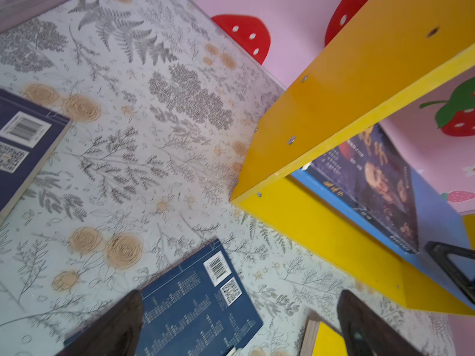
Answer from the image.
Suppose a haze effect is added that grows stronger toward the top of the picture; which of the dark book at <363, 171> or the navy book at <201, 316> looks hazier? The dark book
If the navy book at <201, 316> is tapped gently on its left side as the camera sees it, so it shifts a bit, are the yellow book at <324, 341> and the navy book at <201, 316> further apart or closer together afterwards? Closer together
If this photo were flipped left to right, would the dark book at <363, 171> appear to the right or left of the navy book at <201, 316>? Left
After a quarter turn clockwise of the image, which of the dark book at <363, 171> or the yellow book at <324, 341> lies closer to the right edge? The dark book
